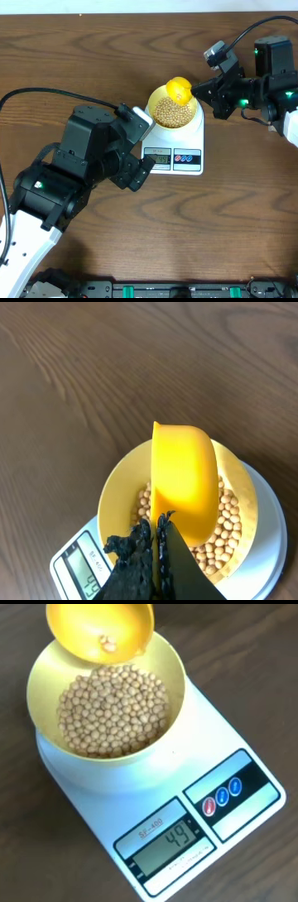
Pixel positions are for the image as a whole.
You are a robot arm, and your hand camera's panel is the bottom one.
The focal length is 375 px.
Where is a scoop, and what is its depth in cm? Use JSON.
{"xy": [100, 622], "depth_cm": 24.9}
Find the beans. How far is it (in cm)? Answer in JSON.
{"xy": [112, 707], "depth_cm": 30.7}
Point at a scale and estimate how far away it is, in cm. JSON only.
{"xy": [192, 763], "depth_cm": 32.3}
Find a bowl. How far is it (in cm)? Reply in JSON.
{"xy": [37, 693], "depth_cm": 28.5}
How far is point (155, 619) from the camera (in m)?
0.40
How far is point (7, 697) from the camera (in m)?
0.37
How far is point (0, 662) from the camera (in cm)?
38.4
